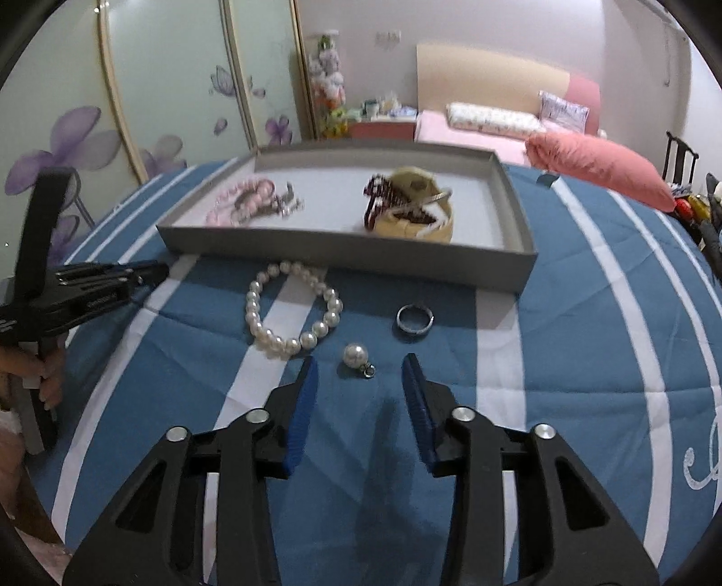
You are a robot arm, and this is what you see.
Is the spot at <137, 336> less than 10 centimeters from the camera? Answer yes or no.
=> no
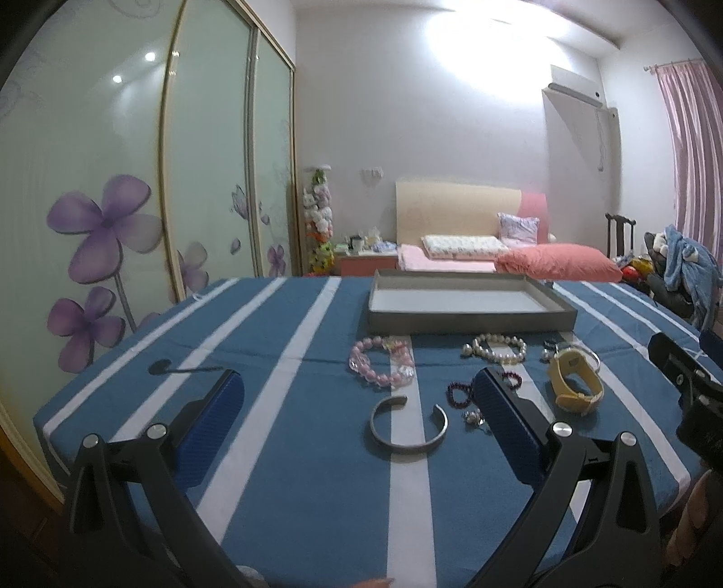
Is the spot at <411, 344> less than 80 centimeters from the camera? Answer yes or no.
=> yes
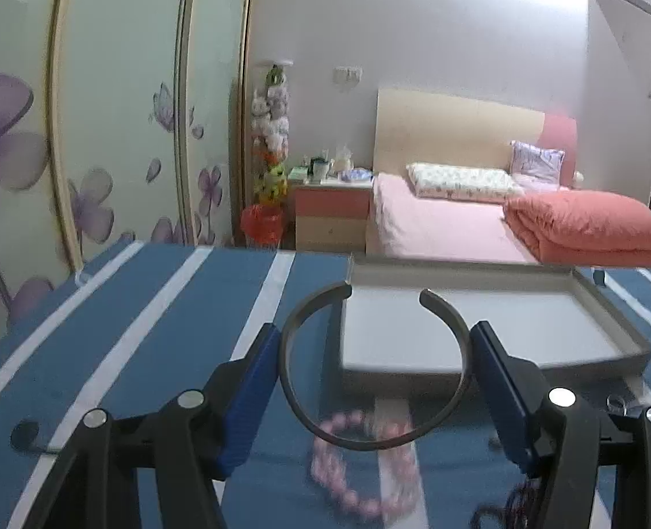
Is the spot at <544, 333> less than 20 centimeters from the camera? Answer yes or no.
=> no
